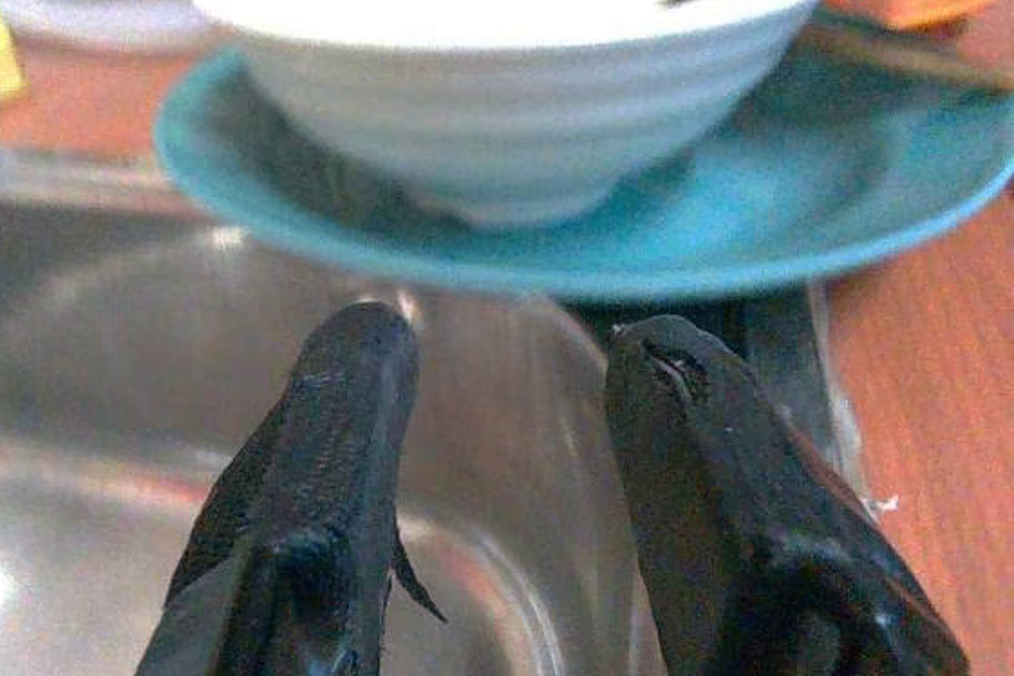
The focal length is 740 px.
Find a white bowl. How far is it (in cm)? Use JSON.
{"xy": [481, 49], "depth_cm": 12.1}
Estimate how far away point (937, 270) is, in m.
0.191
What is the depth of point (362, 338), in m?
0.087
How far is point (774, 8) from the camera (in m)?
0.126
